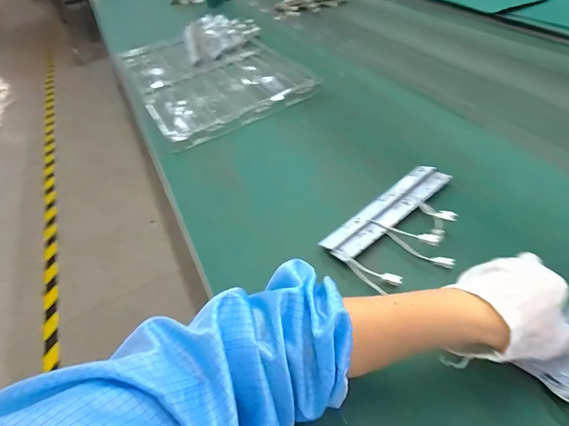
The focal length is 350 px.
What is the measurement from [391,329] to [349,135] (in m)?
0.43

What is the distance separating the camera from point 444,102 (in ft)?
2.10

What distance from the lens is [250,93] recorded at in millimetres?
719

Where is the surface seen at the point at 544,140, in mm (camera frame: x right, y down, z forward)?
(443, -123, 588)

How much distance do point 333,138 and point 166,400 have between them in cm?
51.3

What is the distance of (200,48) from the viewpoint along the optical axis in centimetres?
86.6

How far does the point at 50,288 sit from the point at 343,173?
1264 millimetres

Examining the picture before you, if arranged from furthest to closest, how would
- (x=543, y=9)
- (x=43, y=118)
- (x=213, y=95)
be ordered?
1. (x=43, y=118)
2. (x=543, y=9)
3. (x=213, y=95)

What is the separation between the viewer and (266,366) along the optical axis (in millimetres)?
246

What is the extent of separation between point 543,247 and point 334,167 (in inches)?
14.38

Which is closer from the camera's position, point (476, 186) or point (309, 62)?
point (476, 186)

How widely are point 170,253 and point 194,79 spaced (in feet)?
2.71

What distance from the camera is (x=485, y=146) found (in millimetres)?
624

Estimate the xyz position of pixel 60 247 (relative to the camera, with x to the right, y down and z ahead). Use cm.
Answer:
(-91.9, 14.1, 148.0)

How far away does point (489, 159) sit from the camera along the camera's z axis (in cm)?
62.2

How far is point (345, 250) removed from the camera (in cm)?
40.6

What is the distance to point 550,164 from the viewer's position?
0.58 meters

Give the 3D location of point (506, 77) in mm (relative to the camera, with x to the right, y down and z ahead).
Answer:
(398, -243, 620)

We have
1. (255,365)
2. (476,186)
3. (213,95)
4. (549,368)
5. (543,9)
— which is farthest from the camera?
(543,9)

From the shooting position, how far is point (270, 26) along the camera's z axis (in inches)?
37.79

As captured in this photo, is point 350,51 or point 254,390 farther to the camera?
point 350,51

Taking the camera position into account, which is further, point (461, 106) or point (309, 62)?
point (309, 62)
